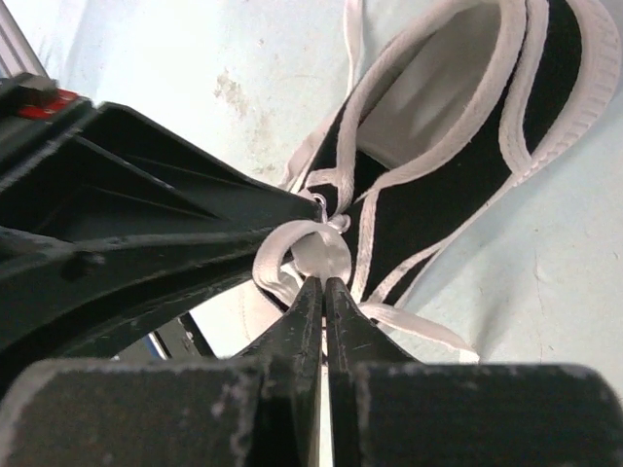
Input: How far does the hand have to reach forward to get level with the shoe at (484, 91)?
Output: 30 millimetres.
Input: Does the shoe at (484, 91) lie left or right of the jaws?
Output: Right.
